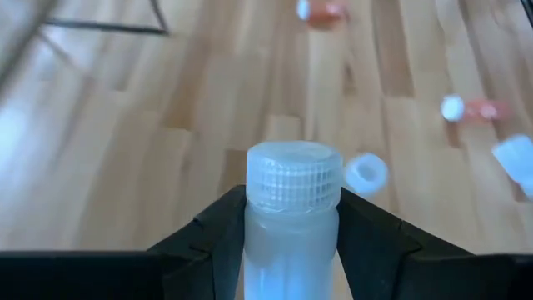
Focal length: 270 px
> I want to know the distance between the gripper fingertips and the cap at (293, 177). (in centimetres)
I'd put it at 2.8 centimetres.
